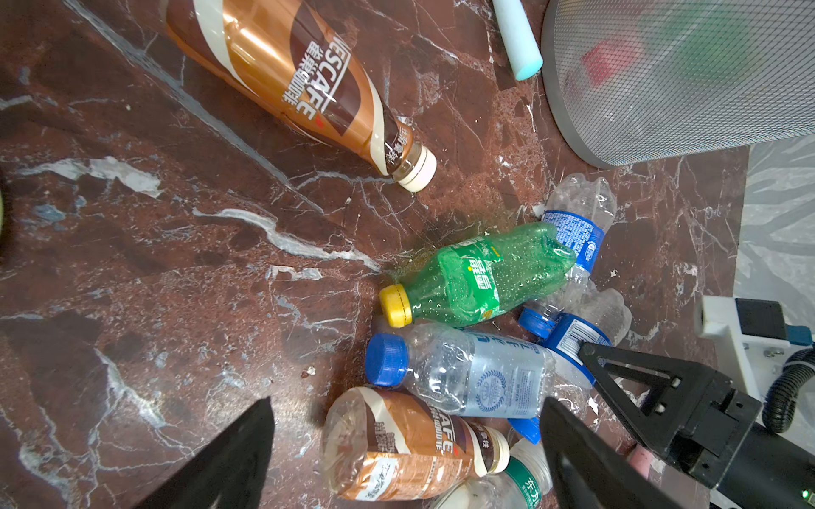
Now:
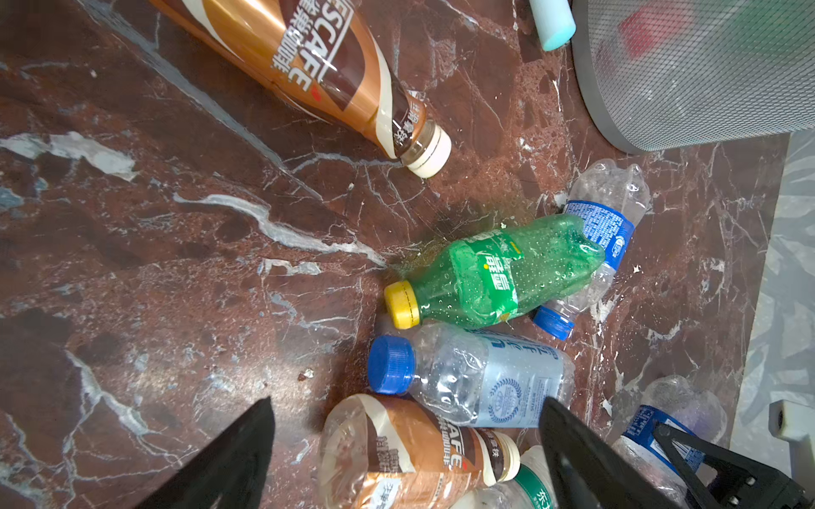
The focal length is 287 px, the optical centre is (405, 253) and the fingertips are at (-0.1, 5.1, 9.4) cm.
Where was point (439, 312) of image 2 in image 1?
[429, 311]
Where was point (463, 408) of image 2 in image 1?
[453, 397]
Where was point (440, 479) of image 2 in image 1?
[433, 462]
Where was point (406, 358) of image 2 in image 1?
[400, 352]
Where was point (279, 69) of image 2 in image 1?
[289, 102]
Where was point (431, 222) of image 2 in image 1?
[421, 231]
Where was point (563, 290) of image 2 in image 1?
[541, 289]
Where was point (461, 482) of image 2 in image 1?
[453, 466]
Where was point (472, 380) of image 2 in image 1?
[460, 371]
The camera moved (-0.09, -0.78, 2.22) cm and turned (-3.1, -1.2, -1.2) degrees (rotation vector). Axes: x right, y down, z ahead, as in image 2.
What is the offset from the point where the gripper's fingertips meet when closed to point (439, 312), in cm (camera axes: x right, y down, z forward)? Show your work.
In image 1: (429, 311)
Lens distortion: small
Without the rotation = (429, 311) rotated by (3.1, 1.2, 1.2) degrees = (434, 296)
Parallax in y = 296 - 312 = -16 px
Pixels from centre = 296 - 253 = 43 px
Depth = (focal length * move down - pixels from centre * move ahead) / parallax = (287 * (-0.78) - 43 * 2.22) / (-16) = (-223.86 - 95.46) / (-16) = -319.32 / (-16) = 20.0 cm
Right of the camera: about 2.3 cm
Down from the camera: about 3.9 cm
From the fingertips = (right, down, depth) - fingertips = (2.3, 3.9, 20.0) - (-0.1, 5.1, 9.4) = (2.4, -1.2, 10.6) cm
Would the fingertips close on that exact spot? no
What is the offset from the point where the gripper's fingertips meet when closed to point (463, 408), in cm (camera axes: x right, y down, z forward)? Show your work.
In image 1: (453, 397)
Lens distortion: small
Without the rotation = (453, 397) rotated by (3.1, 1.2, 1.2) degrees = (455, 380)
Parallax in y = 380 - 408 = -28 px
Pixels from centre = 380 - 253 = 127 px
Depth = (focal length * move down - pixels from centre * move ahead) / parallax = (287 * (-0.78) - 127 * 2.22) / (-28) = (-223.86 - 281.94) / (-28) = -505.8 / (-28) = 18.1 cm
Right of the camera: about 3.7 cm
Down from the camera: about 9.2 cm
From the fingertips = (right, down, depth) - fingertips = (3.7, 9.2, 18.1) - (-0.1, 5.1, 9.4) = (3.8, 4.1, 8.7) cm
Would the fingertips close on that exact spot? no
